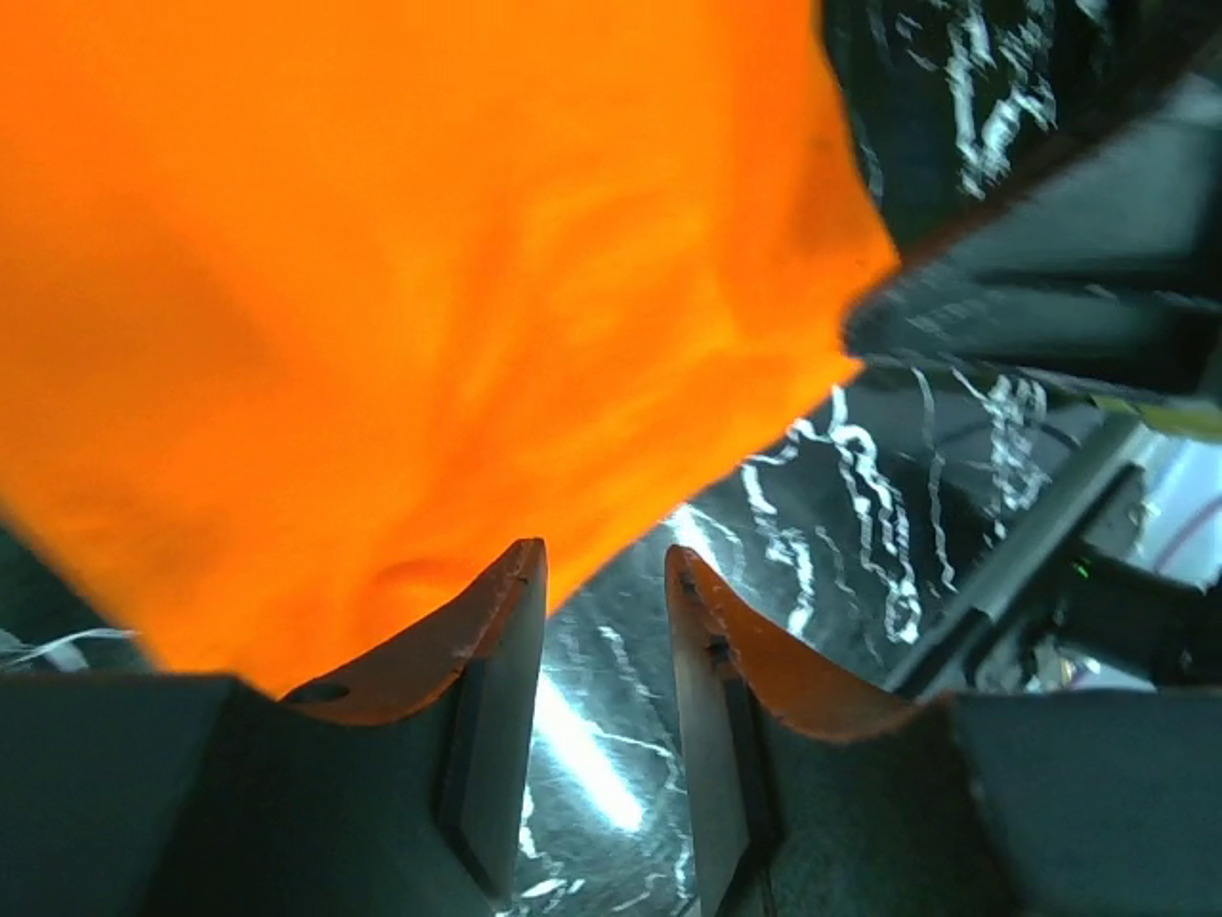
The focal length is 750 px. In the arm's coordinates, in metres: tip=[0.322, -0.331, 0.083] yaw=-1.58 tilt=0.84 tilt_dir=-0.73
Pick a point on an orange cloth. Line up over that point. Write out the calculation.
Orange cloth: pixel (388, 287)
Going straight down, the gripper lands at: (494, 500)
Error right in the picture ≈ -0.022 m
Error up in the picture ≈ 0.052 m
Picture right, in the arm's axes = (cos(yaw), sin(yaw)) = (cos(-1.58), sin(-1.58)) = (-0.009, -1.000)
Picture up, in the arm's axes = (-sin(yaw), cos(yaw)) = (1.000, -0.009)
Move = error right × picture right + error up × picture up = -0.022 × (-0.009, -1.000) + 0.052 × (1.000, -0.009) = (0.052, 0.022) m
New position = tip + move = (0.322, -0.331) + (0.052, 0.022) = (0.374, -0.309) m
Length of the move = √(0.052² + 0.022²) = 0.056 m
Lined up already (within 0.02 m)? 0.056 ≥ 0.02, so no
